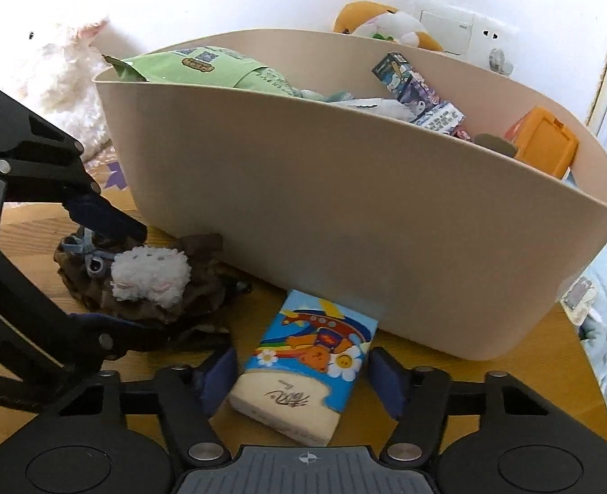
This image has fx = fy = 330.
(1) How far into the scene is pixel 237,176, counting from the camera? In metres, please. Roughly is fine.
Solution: 0.15 metres
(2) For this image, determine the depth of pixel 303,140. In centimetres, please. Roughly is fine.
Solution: 12 centimetres
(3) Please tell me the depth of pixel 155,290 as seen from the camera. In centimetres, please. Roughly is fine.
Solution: 15 centimetres
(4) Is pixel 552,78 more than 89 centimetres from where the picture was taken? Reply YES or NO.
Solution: NO
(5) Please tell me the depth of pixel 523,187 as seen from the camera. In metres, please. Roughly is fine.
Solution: 0.09 metres
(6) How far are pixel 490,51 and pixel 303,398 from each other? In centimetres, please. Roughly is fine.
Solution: 52 centimetres
